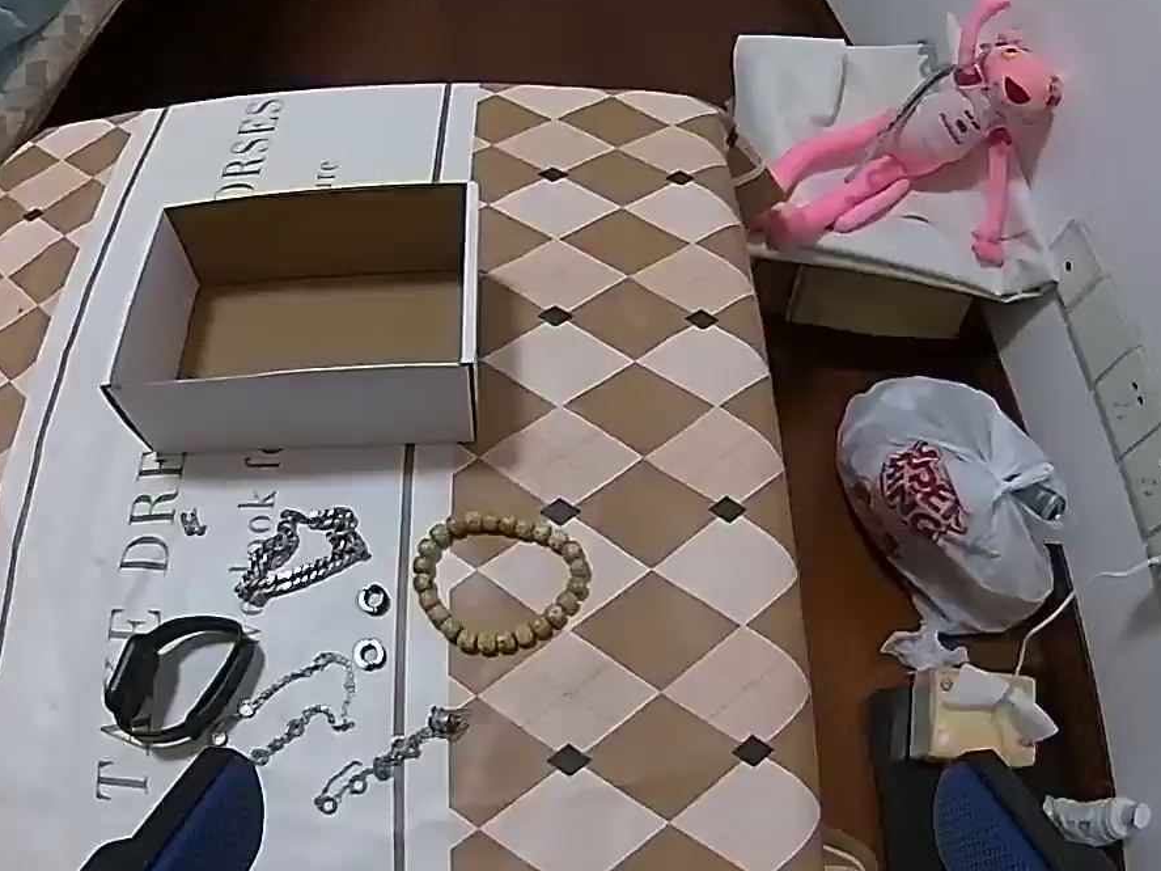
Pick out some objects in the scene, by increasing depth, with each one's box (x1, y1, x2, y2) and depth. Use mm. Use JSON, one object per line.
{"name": "black fitness band", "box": [103, 616, 257, 747], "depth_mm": 313}
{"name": "silver chain bracelet", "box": [314, 707, 469, 816], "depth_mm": 344}
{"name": "silver chain bracelet", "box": [234, 506, 370, 614], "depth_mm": 365}
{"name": "wooden bead bracelet", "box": [412, 512, 592, 658], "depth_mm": 366}
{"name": "open cardboard box", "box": [103, 183, 479, 453], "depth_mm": 428}
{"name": "plastic bottle", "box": [1043, 796, 1152, 846], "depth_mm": 636}
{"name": "white plastic bag", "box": [838, 377, 1062, 634], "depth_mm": 716}

